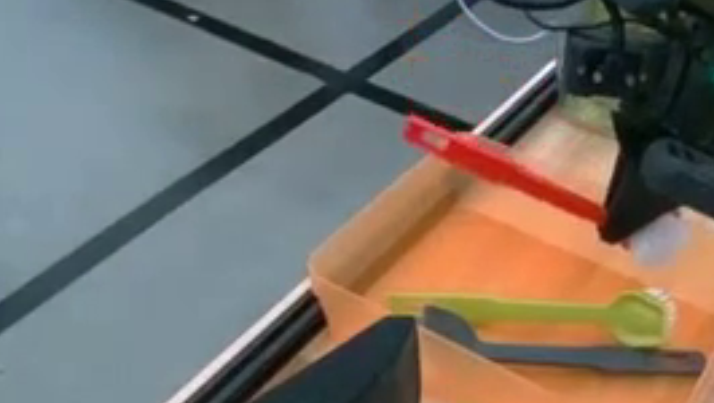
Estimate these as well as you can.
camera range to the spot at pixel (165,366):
1.7 m
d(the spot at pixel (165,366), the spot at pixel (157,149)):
0.7 m
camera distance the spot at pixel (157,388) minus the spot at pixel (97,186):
-0.4 m
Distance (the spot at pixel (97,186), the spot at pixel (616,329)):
1.7 m
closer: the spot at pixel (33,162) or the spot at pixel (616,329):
the spot at pixel (616,329)
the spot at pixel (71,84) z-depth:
2.4 m
